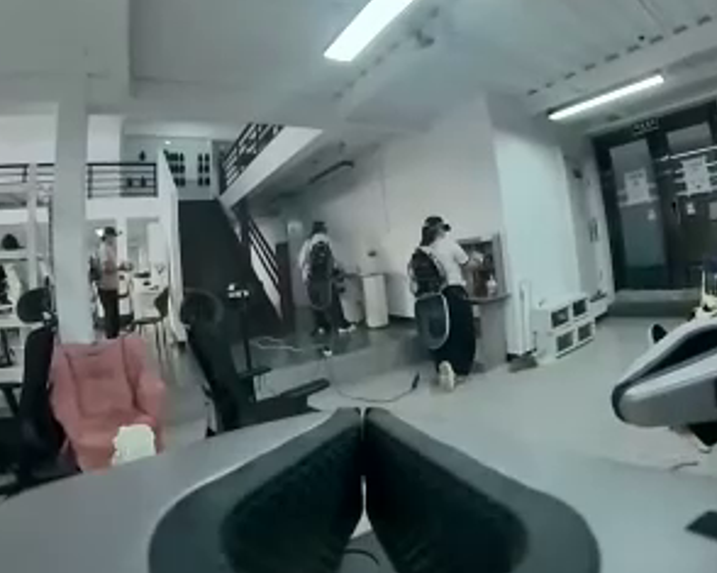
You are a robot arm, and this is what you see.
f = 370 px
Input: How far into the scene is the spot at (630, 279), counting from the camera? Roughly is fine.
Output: ~467 centimeters
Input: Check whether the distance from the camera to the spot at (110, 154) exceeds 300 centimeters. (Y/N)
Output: Y
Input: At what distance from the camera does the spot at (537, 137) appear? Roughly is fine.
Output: ~376 centimeters
